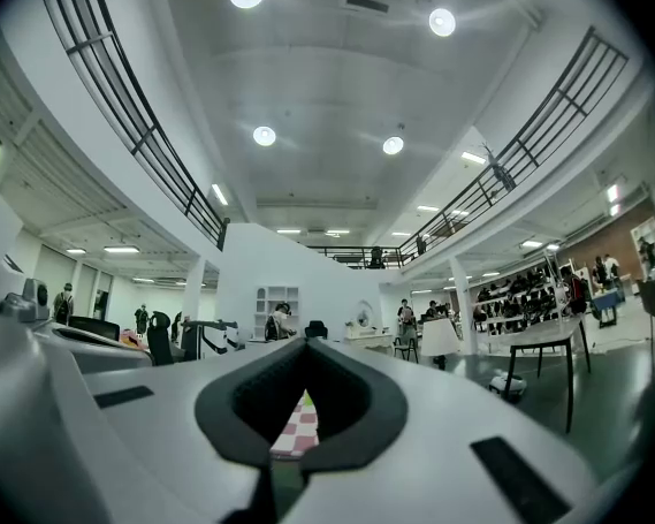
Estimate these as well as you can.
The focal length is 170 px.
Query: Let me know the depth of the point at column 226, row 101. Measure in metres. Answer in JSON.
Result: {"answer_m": 2.72}
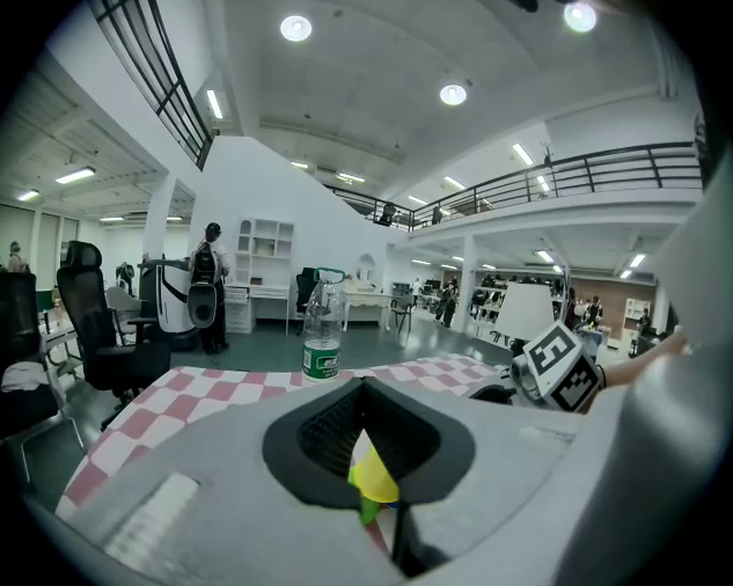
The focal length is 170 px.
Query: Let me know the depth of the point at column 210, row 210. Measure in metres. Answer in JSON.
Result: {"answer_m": 2.28}
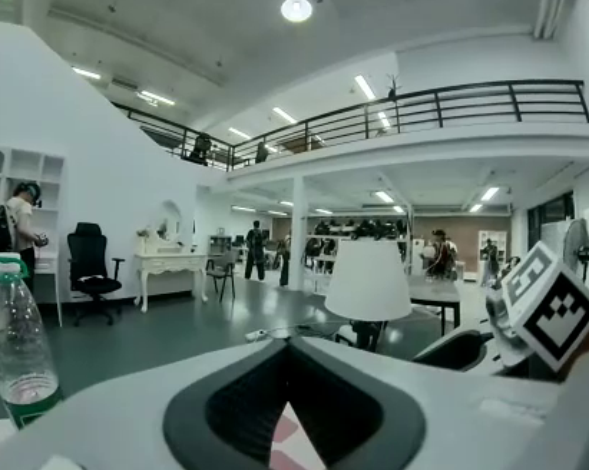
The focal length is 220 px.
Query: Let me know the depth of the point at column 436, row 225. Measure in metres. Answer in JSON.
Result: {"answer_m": 7.19}
